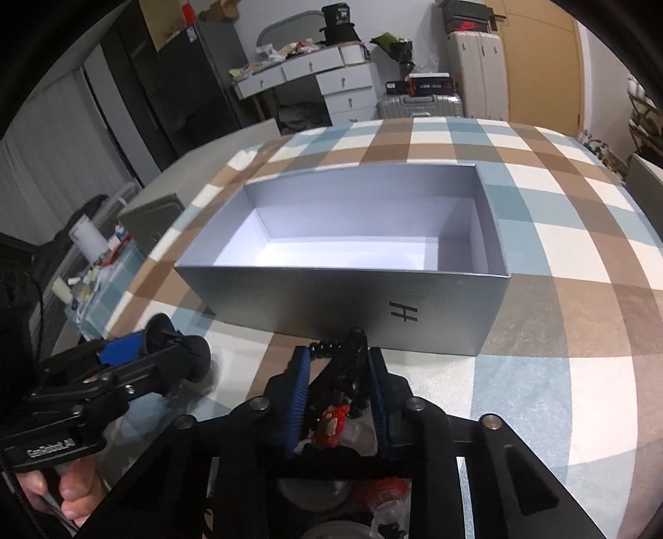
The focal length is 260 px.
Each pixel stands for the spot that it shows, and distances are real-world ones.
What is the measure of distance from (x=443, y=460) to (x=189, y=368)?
12.7 cm

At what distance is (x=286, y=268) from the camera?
0.11 meters

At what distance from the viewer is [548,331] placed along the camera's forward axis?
11.4cm

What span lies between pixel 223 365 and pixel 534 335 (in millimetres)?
202

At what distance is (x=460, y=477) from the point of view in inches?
3.33

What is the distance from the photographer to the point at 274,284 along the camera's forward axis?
119 millimetres

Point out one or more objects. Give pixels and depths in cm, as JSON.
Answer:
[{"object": "grey box", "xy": [344, 290], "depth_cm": 10.7}]

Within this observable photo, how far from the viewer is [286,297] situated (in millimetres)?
126

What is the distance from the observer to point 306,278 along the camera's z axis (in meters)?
0.11

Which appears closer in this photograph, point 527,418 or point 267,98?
point 527,418

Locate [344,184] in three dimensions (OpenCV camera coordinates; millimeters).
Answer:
(4, -73, 170)

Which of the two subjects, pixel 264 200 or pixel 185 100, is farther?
pixel 185 100

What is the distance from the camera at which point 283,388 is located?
0.08m

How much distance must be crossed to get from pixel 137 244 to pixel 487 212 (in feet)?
2.79

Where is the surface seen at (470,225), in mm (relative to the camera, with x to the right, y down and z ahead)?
(93, -44, 160)

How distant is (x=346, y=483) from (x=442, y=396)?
64 millimetres

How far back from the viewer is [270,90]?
1.59m

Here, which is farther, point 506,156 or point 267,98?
point 267,98
